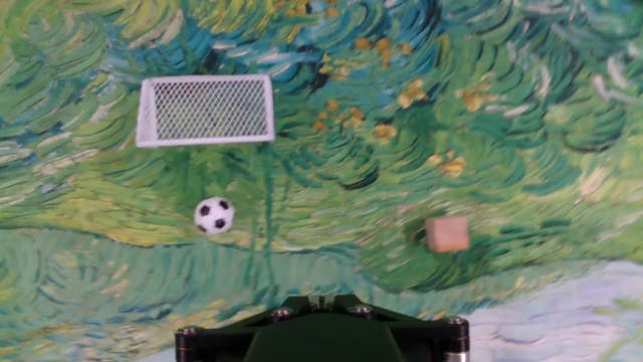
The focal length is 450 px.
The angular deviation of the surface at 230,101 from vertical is 74 degrees.
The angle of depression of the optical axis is 86 degrees.
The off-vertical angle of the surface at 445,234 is 83 degrees.
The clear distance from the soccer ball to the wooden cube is 18.5 cm.
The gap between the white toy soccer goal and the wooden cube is 16.8 cm.
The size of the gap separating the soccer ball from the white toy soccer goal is 5.1 cm.
